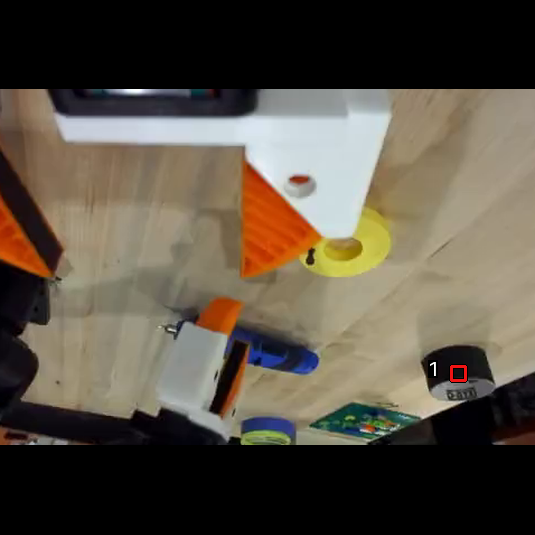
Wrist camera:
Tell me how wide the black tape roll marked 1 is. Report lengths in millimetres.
84mm

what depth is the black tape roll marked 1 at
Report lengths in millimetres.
547mm

